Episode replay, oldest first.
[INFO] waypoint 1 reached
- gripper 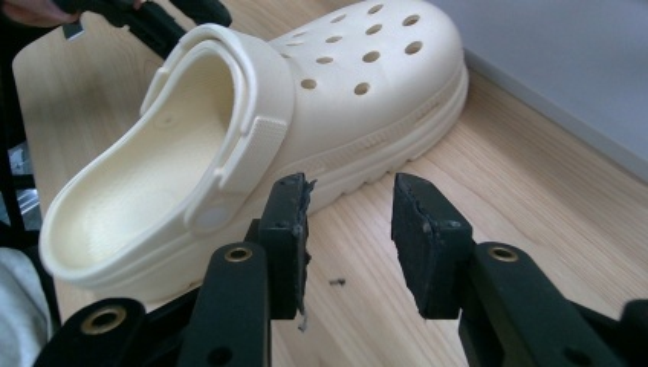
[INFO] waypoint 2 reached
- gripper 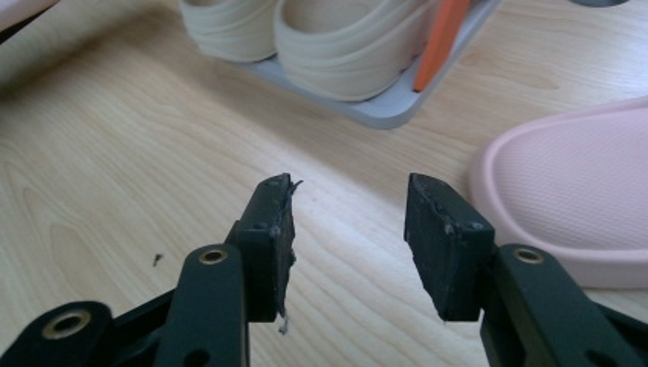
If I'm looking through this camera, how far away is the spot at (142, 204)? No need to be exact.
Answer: 24 cm
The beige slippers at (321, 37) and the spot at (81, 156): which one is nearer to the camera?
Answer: The beige slippers at (321, 37)
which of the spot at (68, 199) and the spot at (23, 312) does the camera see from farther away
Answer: The spot at (68, 199)
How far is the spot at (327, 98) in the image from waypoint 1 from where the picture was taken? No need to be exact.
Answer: 15 cm
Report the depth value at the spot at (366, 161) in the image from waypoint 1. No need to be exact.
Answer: 19 cm
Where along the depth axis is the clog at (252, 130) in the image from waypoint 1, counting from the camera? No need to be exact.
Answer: 14 cm
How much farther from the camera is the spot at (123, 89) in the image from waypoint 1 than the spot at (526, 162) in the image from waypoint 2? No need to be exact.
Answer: 14 cm
